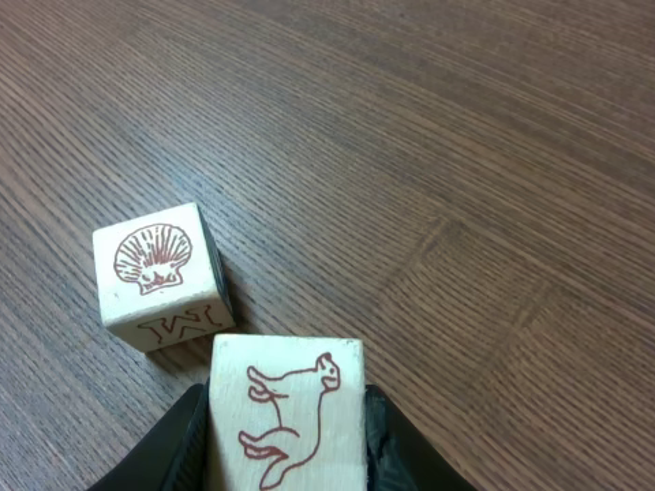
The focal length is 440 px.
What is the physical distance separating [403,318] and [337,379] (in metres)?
0.058

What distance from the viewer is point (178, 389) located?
128mm

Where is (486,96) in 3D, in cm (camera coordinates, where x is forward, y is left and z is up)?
(18.1, -6.3, 5.9)

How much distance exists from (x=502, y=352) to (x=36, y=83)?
21.3 centimetres

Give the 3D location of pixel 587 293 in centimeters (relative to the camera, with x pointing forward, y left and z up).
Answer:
(14.5, -8.0, -1.5)

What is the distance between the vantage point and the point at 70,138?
16.9cm

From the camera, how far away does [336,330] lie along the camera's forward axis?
0.137 meters

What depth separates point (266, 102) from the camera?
179mm

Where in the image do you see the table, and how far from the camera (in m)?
[496,164], 0.166 m

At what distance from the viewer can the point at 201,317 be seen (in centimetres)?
12.0

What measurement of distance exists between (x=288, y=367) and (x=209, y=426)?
0.018 metres

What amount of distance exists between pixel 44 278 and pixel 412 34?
178 millimetres

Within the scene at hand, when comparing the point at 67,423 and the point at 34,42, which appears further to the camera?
the point at 34,42

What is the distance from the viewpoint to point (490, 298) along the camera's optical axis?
0.143m

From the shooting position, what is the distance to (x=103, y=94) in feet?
0.592

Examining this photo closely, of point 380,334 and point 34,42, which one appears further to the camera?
point 34,42

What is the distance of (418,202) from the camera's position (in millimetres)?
159

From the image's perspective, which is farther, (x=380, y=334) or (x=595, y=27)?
(x=595, y=27)
